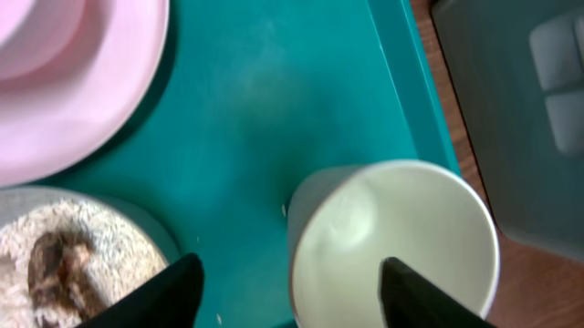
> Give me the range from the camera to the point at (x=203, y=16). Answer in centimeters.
about 16.5 cm
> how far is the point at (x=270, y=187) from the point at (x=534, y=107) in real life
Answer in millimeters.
about 143 mm
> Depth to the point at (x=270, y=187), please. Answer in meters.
about 0.177 m
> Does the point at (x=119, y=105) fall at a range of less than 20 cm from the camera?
yes
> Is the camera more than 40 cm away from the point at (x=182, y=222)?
no
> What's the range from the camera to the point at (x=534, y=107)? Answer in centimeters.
about 14.5 cm
